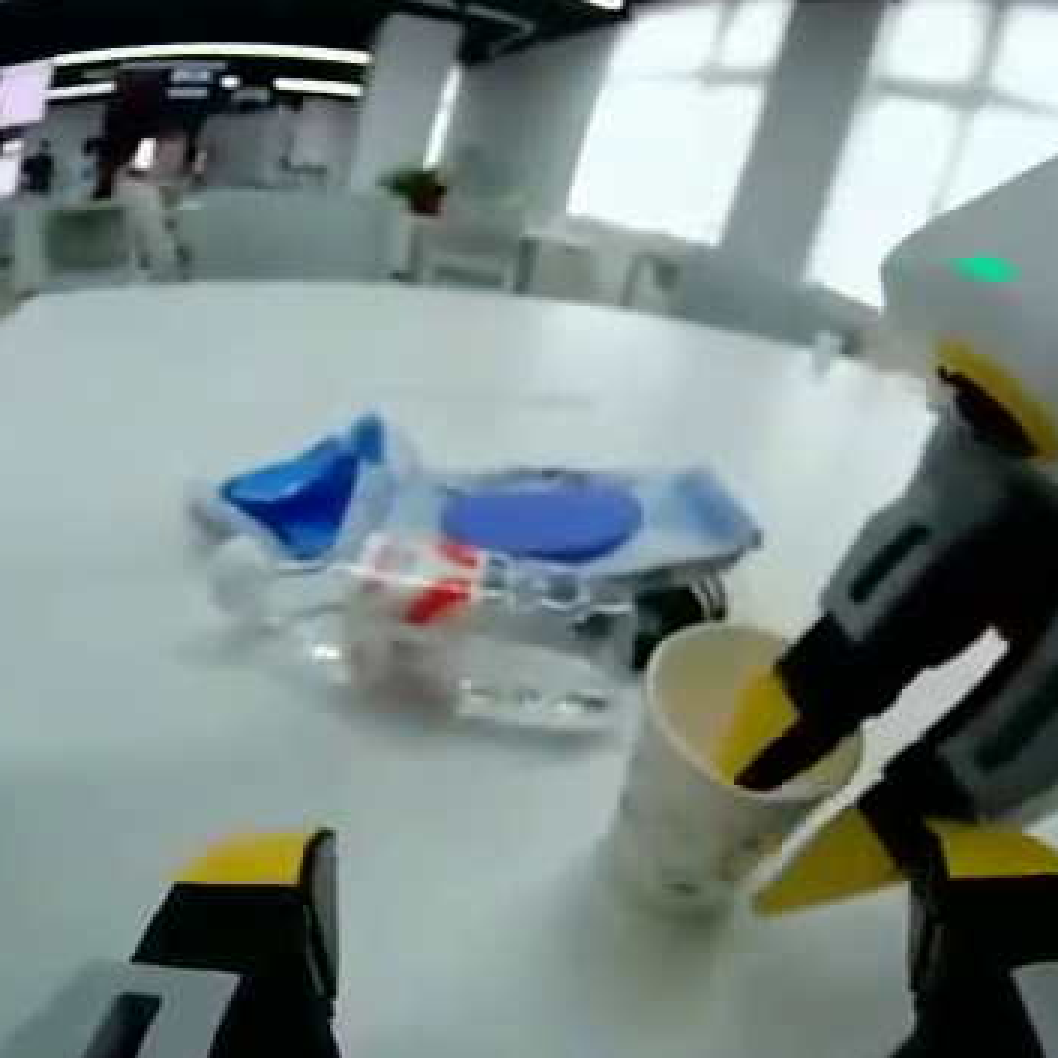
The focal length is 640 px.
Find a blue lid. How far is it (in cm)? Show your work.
Location: (558, 523)
Edge pixels: (442, 524), (639, 524)
Size in pixels = 639 - 442 = 197 px
Actual size ≈ 10.6 cm
Depth = focal length · actual size / size in pixels = 640 · 10.6 / 197 = 34.4 cm
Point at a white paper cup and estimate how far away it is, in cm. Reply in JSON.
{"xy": [693, 837], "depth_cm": 16.8}
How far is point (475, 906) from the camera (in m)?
0.180
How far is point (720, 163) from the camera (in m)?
3.004
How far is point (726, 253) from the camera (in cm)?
307.9
